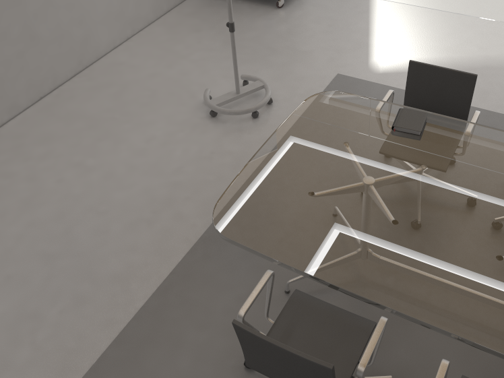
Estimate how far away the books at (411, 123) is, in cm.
334.3
